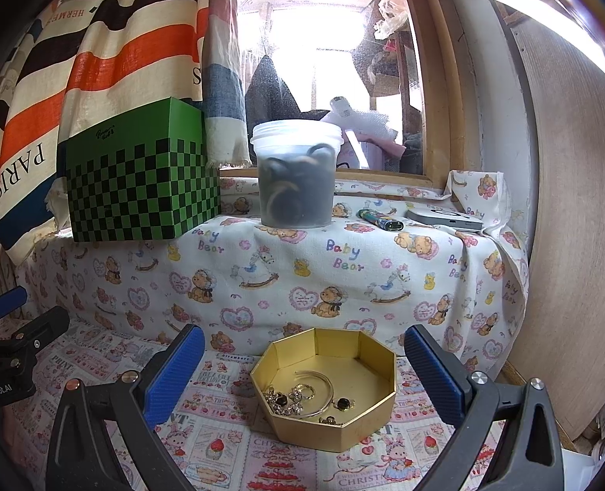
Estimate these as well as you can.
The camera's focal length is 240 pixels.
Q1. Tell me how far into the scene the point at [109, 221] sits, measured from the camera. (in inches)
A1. Looks like 7.5 in.

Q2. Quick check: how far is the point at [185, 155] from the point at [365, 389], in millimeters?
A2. Looks like 284 mm.

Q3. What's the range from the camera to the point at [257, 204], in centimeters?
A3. 31.5 cm or so.

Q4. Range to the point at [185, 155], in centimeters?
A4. Close to 20.3 cm.

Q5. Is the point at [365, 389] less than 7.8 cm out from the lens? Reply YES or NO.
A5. NO

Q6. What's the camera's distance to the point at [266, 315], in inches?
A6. It's 9.3 in away.

